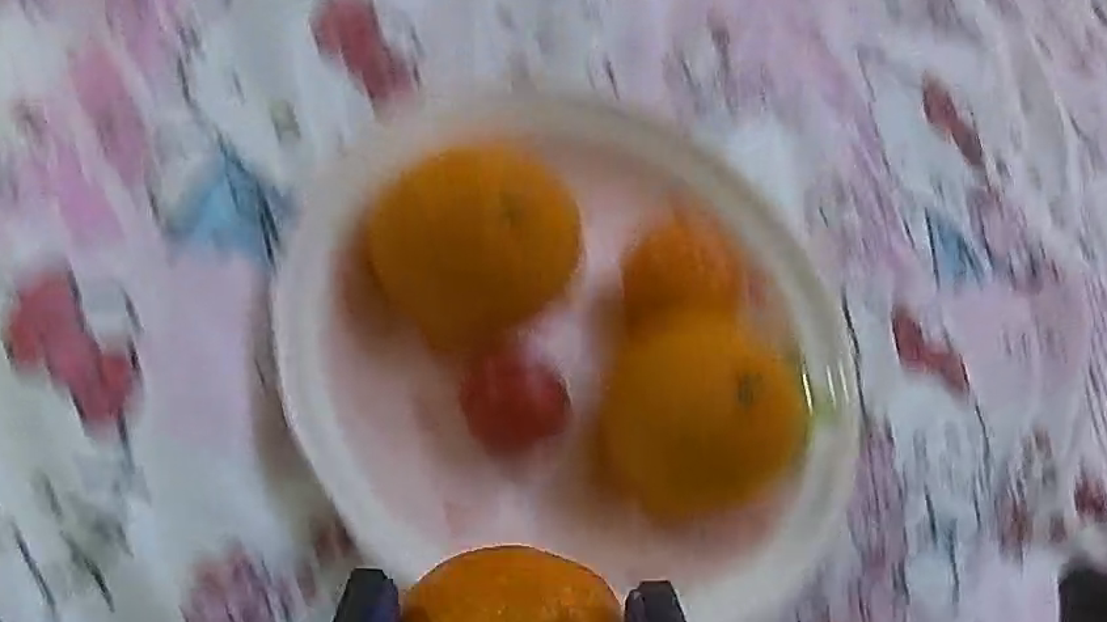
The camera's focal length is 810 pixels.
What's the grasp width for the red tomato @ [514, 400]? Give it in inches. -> Around 1.2 in across.
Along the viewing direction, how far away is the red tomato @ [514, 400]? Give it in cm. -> Somewhere near 23.4 cm.
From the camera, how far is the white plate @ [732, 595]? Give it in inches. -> Estimated at 9.3 in.
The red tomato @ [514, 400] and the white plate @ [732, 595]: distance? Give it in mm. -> roughly 90 mm
